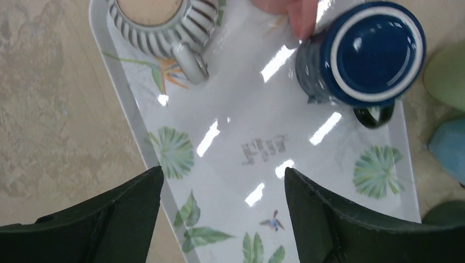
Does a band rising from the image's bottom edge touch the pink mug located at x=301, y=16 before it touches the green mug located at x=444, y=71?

no

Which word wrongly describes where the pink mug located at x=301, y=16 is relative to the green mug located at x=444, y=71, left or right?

right

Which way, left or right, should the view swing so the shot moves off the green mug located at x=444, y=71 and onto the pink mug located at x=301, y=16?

left

